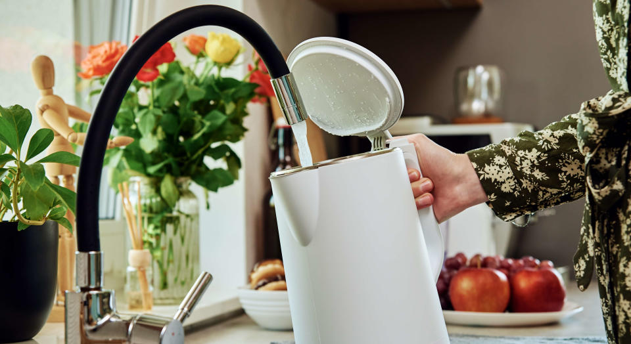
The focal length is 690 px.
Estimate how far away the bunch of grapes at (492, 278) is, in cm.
126.2
